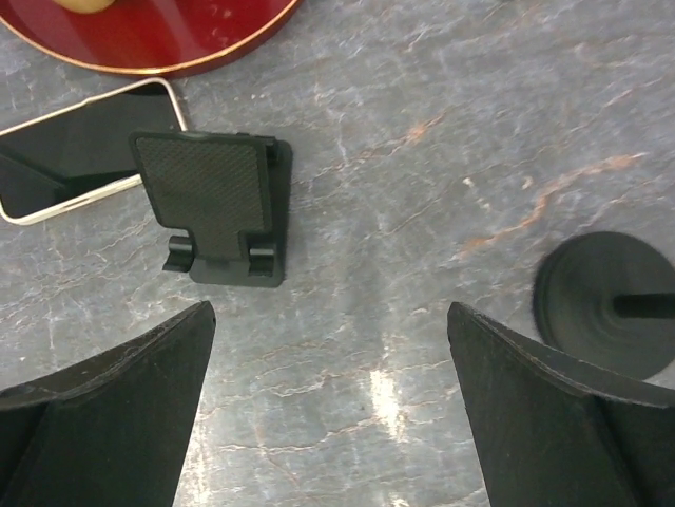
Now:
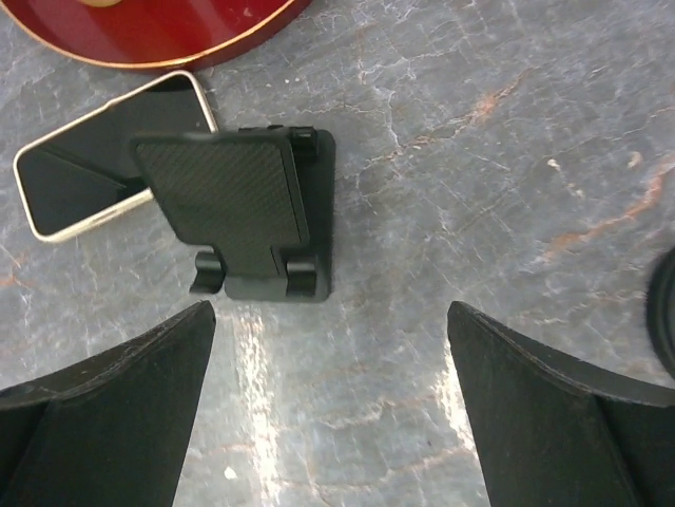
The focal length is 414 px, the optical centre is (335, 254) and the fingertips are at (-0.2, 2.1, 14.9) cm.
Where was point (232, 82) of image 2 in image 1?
[204, 93]
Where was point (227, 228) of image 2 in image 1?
[202, 214]
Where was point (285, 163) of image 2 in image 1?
[259, 162]
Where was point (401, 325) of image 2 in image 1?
[342, 309]
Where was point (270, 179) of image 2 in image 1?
[245, 174]
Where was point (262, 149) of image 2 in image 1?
[242, 149]
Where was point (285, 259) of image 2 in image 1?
[249, 244]
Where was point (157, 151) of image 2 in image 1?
[153, 145]
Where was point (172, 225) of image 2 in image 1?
[154, 209]
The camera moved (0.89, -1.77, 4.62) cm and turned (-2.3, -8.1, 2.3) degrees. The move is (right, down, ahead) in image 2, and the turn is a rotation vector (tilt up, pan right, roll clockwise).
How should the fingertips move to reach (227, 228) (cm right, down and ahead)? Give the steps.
In image 1: (202, 214)
Lens distortion: small
Corrected for the turn = (202, 214) rotated by (2.3, 8.1, -2.3) degrees = (262, 203)
Parallax in x = 262 − 227 = 35 px
Pixels from centre = 262 − 335 = -73 px
Depth = (focal length × move right − pixels from centre × move ahead) ÷ parallax = (414 × 0.89 − (-73) × 4.62) ÷ 35 = (368.46 − (-337.26)) ÷ 35 = 705.72 ÷ 35 = 20.2 cm
Right of the camera = (x − centre x) × depth ÷ focal length = (227 − 335) × 20.2 ÷ 414 = -5.3 cm
Down from the camera = (y − centre y) × depth ÷ focal length = (228 − 254) × 20.2 ÷ 414 = -1.3 cm
Offset = (right, down, depth) − fingertips = (-5.3, -1.3, 20.2) − (-0.2, 2.1, 14.9) = (-5.1, -3.4, 5.3) cm
Is that point where the fingertips would close? no
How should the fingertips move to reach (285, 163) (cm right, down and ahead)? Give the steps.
In image 1: (259, 162)
Lens distortion: small
Corrected for the turn = (259, 162) rotated by (2.3, 8.1, -2.3) degrees = (314, 148)
Parallax in x = 314 − 285 = 29 px
Pixels from centre = 314 − 335 = -21 px
Depth = (focal length × move right − pixels from centre × move ahead) ÷ parallax = (414 × 0.89 − (-21) × 4.62) ÷ 29 = (368.46 − (-97.02)) ÷ 29 = 465.48 ÷ 29 = 16.1 cm
Right of the camera = (x − centre x) × depth ÷ focal length = (285 − 335) × 16.1 ÷ 414 = -1.9 cm
Down from the camera = (y − centre y) × depth ÷ focal length = (163 − 254) × 16.1 ÷ 414 = -3.5 cm
Offset = (right, down, depth) − fingertips = (-1.9, -3.5, 16.1) − (-0.2, 2.1, 14.9) = (-1.7, -5.6, 1.2) cm
Is that point where the fingertips would close? no
